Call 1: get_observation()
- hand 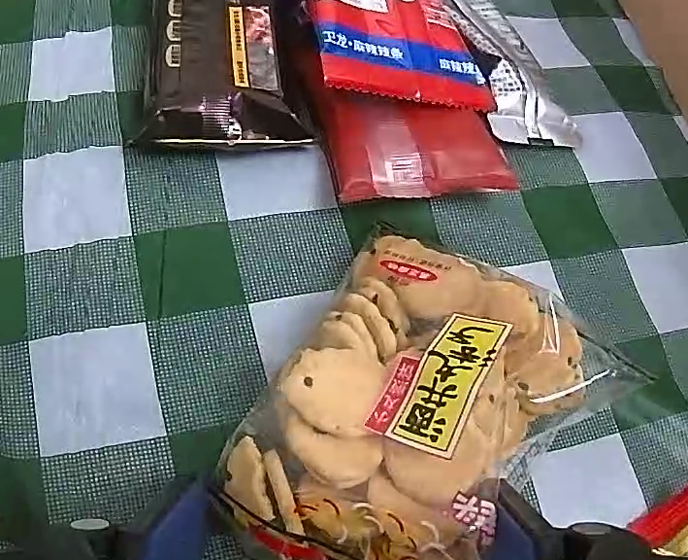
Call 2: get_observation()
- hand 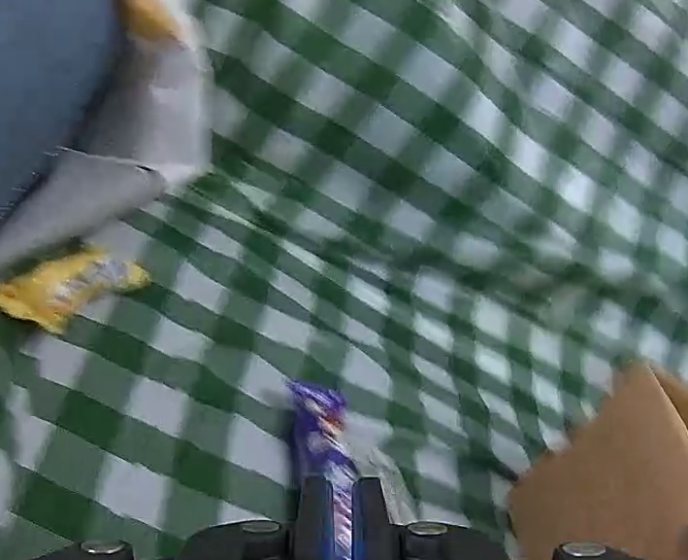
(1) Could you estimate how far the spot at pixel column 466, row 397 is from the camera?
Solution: About 52.6 cm from the camera.
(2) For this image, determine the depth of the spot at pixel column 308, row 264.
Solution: Depth: 55.0 cm.
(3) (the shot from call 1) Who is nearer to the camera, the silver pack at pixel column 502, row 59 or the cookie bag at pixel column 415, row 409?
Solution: I'd say the cookie bag.
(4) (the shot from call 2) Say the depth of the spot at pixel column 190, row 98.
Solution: Looks like 43.3 cm.
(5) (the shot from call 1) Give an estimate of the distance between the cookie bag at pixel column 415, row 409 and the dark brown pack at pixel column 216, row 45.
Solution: Looks like 13.6 cm.
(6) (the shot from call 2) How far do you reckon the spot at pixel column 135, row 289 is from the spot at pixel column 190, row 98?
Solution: Roughly 12.4 cm.
